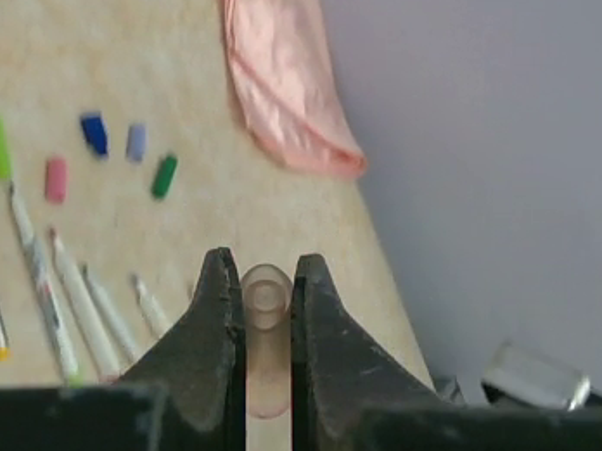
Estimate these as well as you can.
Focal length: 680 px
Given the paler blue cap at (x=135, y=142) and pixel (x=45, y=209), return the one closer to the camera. Pixel (x=45, y=209)
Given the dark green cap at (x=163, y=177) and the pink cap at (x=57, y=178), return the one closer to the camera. The pink cap
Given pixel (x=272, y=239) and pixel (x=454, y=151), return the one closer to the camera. Pixel (x=272, y=239)
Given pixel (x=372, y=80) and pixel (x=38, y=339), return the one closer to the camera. Pixel (x=38, y=339)
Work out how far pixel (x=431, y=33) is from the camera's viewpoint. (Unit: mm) 840 mm
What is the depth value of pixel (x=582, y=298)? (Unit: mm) 844 mm
